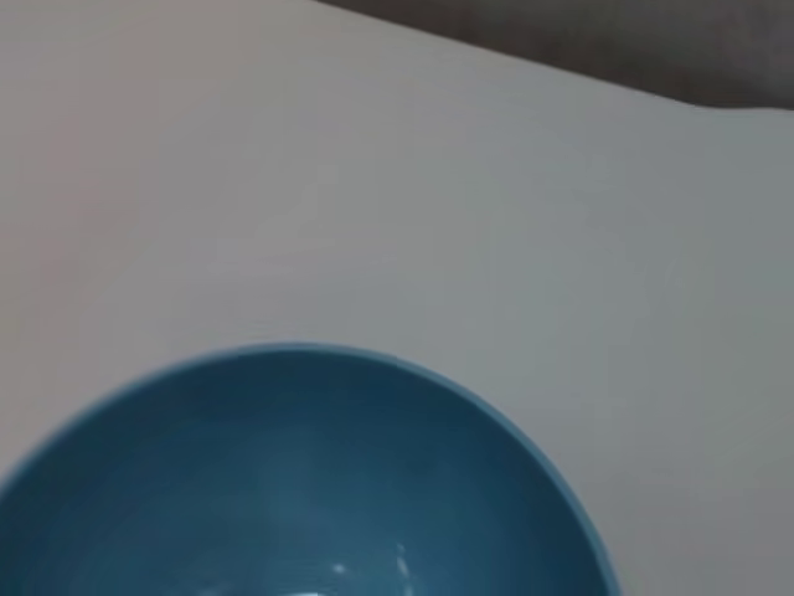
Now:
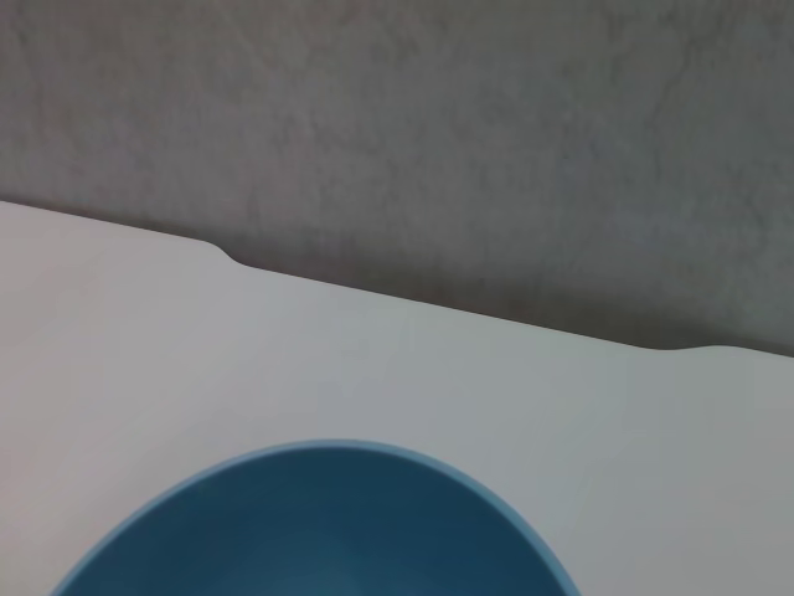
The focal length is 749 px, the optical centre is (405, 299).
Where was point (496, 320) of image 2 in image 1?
[528, 64]
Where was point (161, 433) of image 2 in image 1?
[144, 152]
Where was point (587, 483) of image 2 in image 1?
[609, 242]
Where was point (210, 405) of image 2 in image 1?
[198, 127]
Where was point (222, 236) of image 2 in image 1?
out of view
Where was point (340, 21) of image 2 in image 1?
out of view
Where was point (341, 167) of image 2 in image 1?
out of view
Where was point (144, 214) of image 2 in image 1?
out of view
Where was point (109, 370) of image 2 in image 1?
[87, 80]
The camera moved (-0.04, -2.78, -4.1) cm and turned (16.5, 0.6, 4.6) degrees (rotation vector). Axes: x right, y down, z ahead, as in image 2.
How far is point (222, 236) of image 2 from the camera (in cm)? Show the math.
Match in image 1: out of view, so can't triangulate
Estimated depth ≈ 65.3 cm
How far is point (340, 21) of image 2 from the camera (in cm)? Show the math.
Match in image 1: out of view, so can't triangulate
Estimated depth ≈ 50.7 cm
